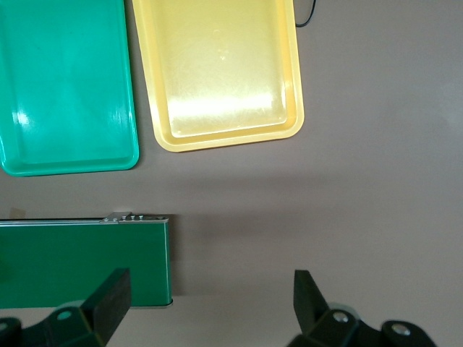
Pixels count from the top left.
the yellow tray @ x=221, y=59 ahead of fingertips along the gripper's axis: 36.4 centimetres
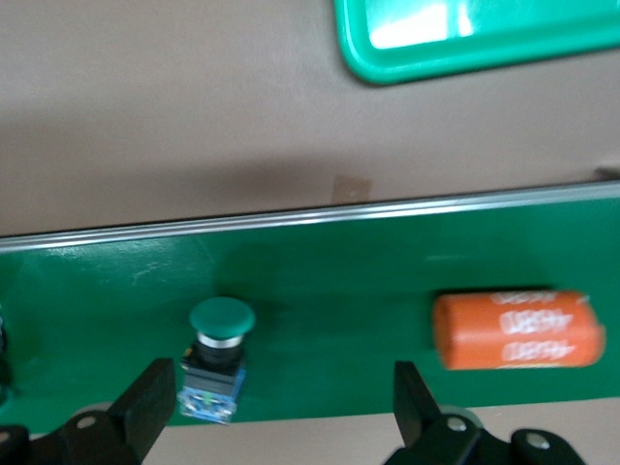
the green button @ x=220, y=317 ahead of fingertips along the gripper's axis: 7.2 centimetres
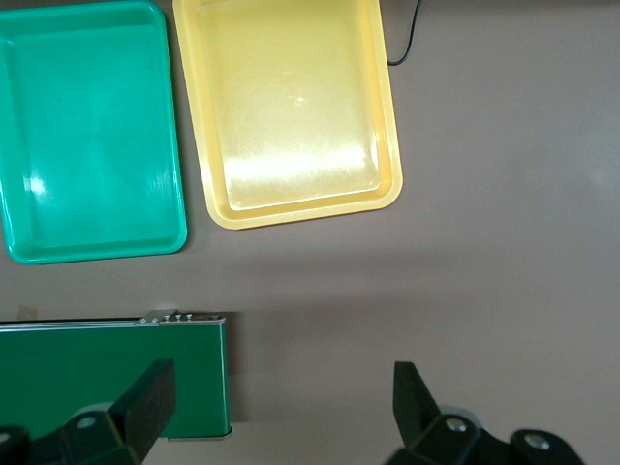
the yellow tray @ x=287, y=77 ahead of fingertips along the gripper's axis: 37.9 centimetres
